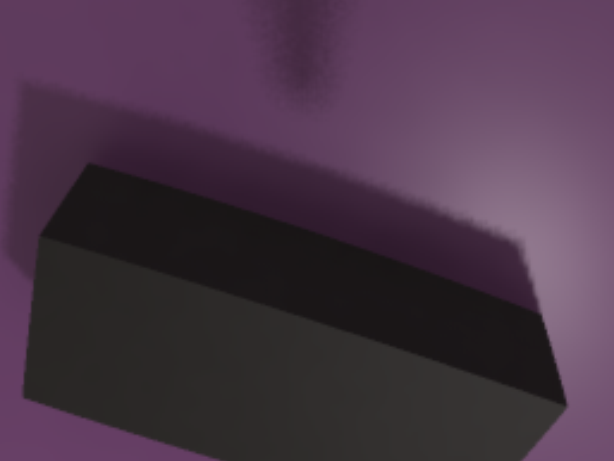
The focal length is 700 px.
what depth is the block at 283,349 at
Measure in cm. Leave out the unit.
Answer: 13.9
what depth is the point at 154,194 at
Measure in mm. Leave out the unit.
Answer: 152
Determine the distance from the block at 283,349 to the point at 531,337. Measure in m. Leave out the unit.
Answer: 0.062
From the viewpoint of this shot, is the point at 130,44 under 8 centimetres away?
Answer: No
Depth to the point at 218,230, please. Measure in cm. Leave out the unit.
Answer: 14.9
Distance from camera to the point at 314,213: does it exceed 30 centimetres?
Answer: No
